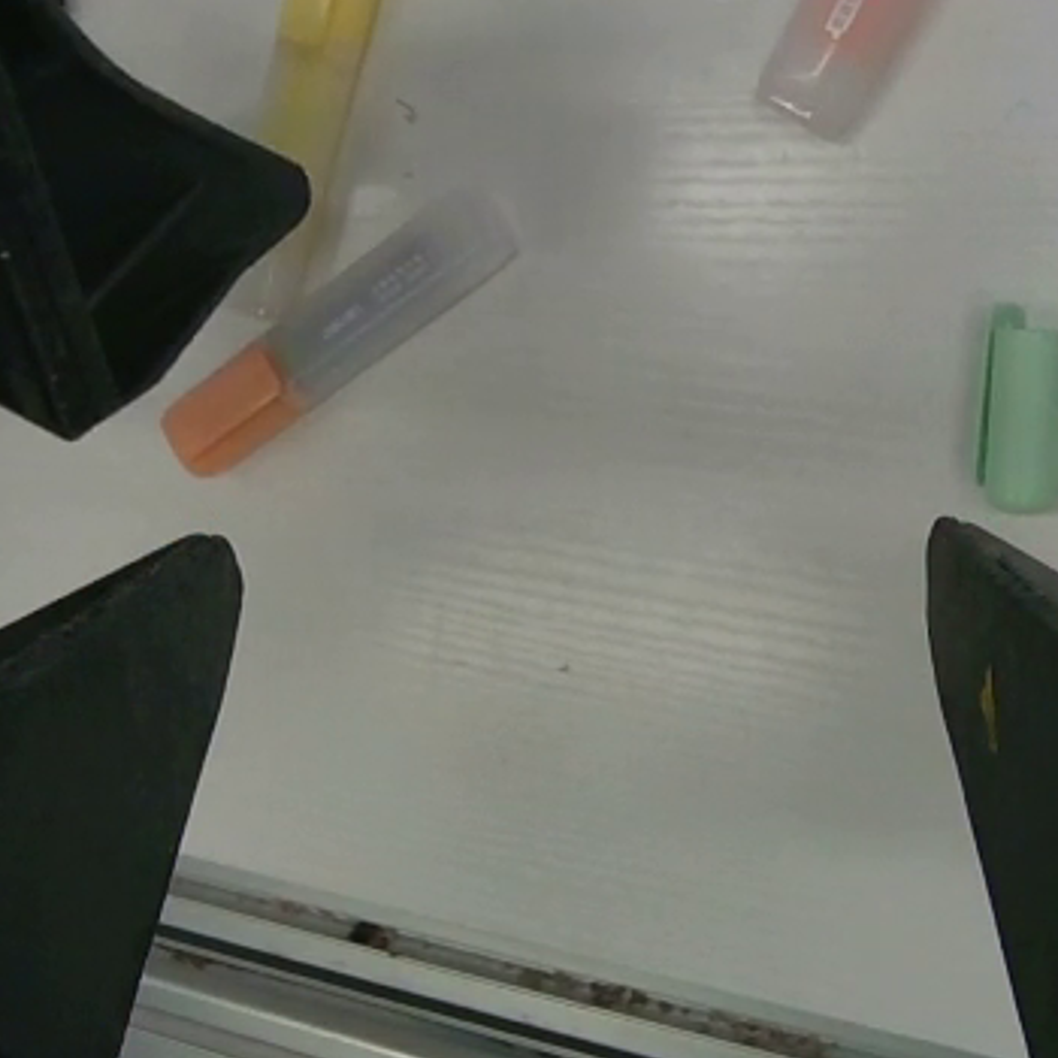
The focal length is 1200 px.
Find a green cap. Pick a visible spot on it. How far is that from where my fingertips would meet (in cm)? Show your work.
Where the fingertips would meet: pixel (576, 556), depth ≈ 14.9 cm
Green cap: pixel (1026, 439), depth ≈ 25.7 cm
Forward = object depth - fingertip depth = 25.7 - 14.9 = 10.8 cm
Right of the fingertips ≈ 9.3 cm
Down from the fingertips ≈ -1.1 cm
Straight-line distance = √(forward² + right² + down²) = √(10.8² + 9.3² + (-1.1)²) = 14.3 cm
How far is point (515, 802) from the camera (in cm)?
31.8
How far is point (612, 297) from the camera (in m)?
0.299
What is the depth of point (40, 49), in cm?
18.8
